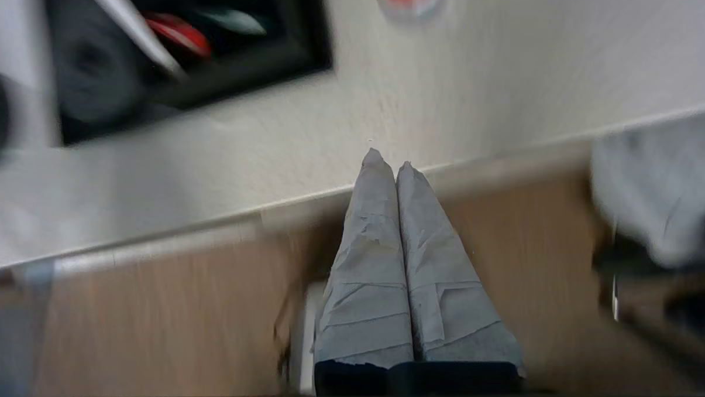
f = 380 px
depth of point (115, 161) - 0.419 metres
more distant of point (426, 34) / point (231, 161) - Point (231, 161)
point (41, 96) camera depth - 0.446 metres
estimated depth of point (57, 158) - 0.443 metres
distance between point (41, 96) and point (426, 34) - 0.441 metres
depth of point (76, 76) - 0.423 metres
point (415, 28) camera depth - 0.324 metres
